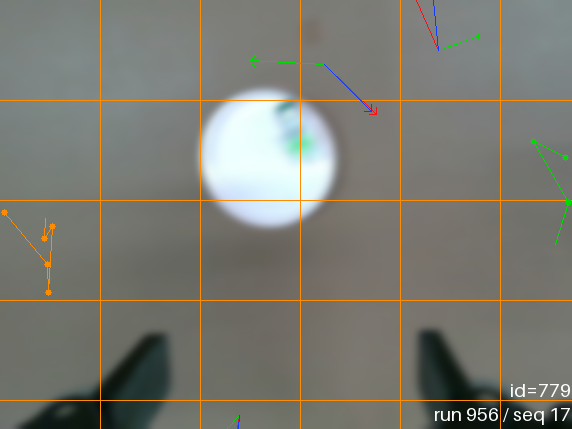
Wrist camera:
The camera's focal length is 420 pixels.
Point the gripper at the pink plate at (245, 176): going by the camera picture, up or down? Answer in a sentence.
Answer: Nudge it up.
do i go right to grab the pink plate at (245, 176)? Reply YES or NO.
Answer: NO
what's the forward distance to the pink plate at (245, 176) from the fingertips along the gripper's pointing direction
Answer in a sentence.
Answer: It's 43.1cm.
